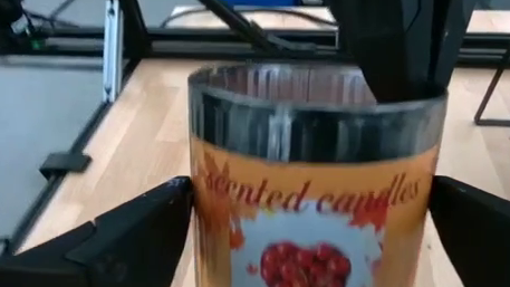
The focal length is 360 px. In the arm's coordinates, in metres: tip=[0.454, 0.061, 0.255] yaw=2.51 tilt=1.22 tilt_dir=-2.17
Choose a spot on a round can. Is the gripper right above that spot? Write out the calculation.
Round can: at (313, 159)
Going straight down, the gripper lands: below the image
Offset right in the image ≈ 0.000 m
Offset up in the image ≈ -0.015 m (measured parallel to the ground, though from here the point appears above the landing spot)
Image right, in the arm's axes = (cos(yaw), sin(yaw)) = (cos(2.51), sin(2.51)) = (-0.807, 0.590)
Image up, in the arm's axes = (-sin(yaw), cos(yaw)) = (-0.590, -0.807)
Move = offset right × image right + offset up × image up = 0.000 × (-0.807, 0.590) + (-0.015) × (-0.590, -0.807) = (0.009, 0.012) m
Goal = tip + move = (0.454, 0.061) + (0.009, 0.012) = (0.463, 0.073) m
Distance to move = √(0.009² + 0.012²) = 0.015 m
Lined up (within 0.02 m)? 0.015 < 0.02, so yes
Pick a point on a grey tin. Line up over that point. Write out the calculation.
Grey tin: at (278, 113)
Going straight down, the gripper lands: below the image
Offset right in the image ≈ -0.007 m
Offset up in the image ≈ -0.010 m (measured parallel to the ground, though from here the point appears above the landing spot)
Image right, in the arm's axes = (cos(yaw), sin(yaw)) = (cos(2.51), sin(2.51)) = (-0.807, 0.590)
Image up, in the arm's axes = (-sin(yaw), cos(yaw)) = (-0.590, -0.807)
Move = offset right × image right + offset up × image up = -0.007 × (-0.807, 0.590) + (-0.010) × (-0.590, -0.807) = (0.012, 0.004) m
Goal = tip + move = (0.454, 0.061) + (0.012, 0.004) = (0.466, 0.065) m
Distance to move = √(0.012² + 0.004²) = 0.013 m
Lined up before the move (within 0.02 m)? 0.013 < 0.02, so yes
